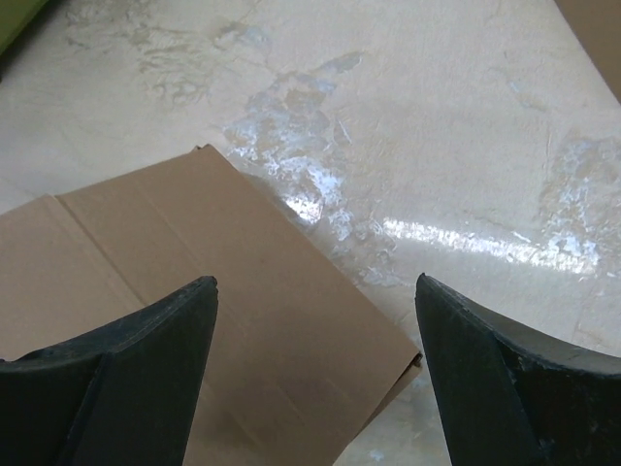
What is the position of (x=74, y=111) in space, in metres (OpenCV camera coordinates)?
(-0.211, -0.110, 0.325)

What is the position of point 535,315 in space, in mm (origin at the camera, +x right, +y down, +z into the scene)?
(132, 46, 231)

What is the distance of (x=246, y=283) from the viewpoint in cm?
19.2

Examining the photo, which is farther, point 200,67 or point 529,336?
point 200,67

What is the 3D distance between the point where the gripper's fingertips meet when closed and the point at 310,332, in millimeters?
48

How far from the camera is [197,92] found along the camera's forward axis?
30.1 cm

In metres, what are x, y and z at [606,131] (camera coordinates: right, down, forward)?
(0.179, -0.066, 0.233)

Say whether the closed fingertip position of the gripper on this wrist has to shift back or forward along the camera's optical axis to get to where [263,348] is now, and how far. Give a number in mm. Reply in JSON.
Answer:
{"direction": "forward", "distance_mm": 24}

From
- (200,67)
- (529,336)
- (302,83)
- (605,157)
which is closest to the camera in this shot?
(529,336)

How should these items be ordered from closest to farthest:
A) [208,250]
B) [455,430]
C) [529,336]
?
[529,336], [455,430], [208,250]

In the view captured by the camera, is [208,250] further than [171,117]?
No

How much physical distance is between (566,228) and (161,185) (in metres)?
0.241

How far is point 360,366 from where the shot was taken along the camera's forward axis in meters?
0.187

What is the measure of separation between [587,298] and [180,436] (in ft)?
0.764

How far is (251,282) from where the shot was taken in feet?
0.635

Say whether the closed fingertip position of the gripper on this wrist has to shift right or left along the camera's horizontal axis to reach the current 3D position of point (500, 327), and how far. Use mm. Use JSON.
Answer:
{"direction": "right", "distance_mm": 45}

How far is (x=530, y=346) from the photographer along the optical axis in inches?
3.10

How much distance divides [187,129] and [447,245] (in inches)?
8.39

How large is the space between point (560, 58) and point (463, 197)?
0.109 m

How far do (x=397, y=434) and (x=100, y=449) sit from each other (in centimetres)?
20.9

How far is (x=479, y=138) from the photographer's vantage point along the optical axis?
9.83 inches

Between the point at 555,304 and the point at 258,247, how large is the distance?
181 millimetres

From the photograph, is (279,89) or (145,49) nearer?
(279,89)

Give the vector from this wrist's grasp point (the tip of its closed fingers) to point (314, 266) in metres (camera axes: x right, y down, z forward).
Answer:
(-0.001, -0.002, 0.065)

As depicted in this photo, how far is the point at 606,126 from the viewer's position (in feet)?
0.767

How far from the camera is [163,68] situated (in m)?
0.310

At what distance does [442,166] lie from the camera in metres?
0.253
